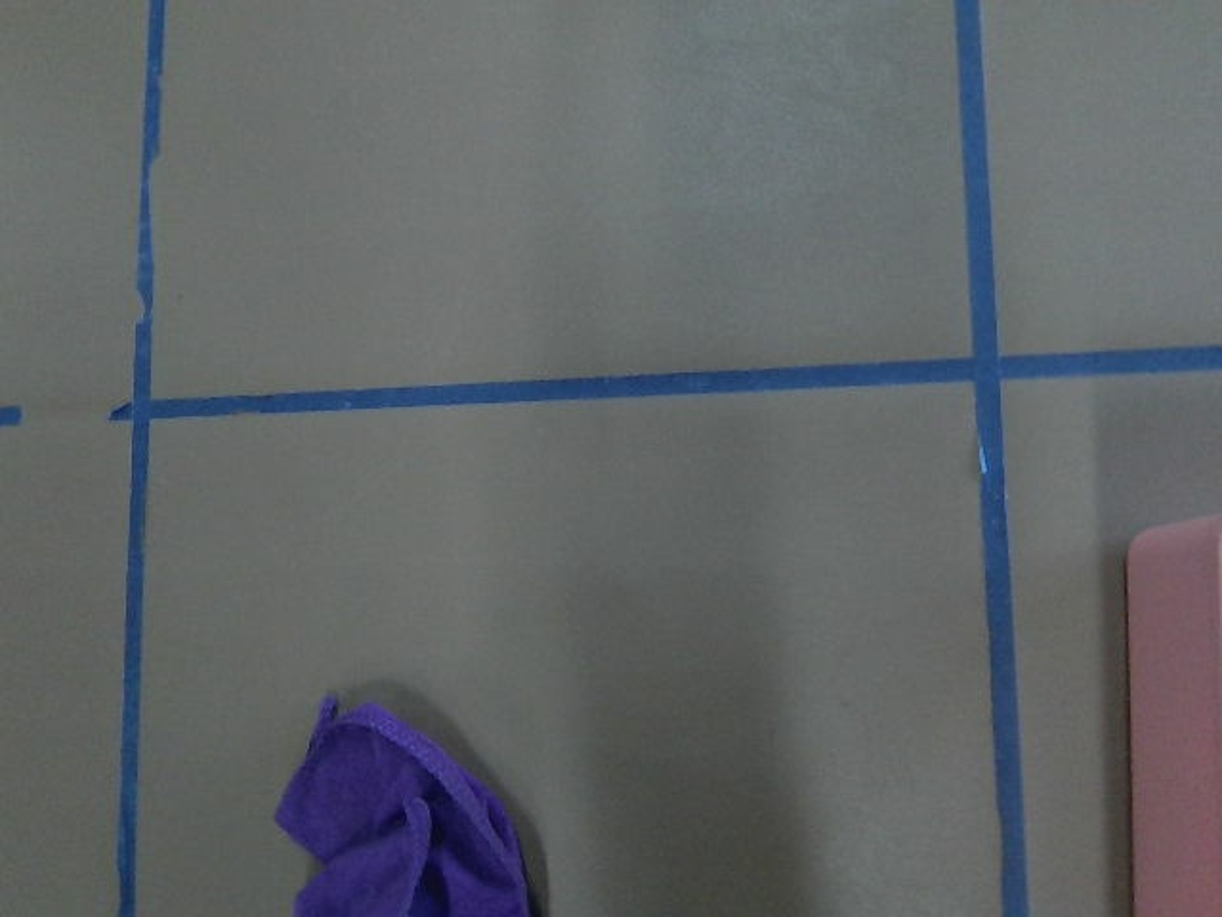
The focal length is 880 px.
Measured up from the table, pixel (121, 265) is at 0cm.
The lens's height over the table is 39cm.
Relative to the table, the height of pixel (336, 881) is 3cm.
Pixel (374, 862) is 4cm above the table.
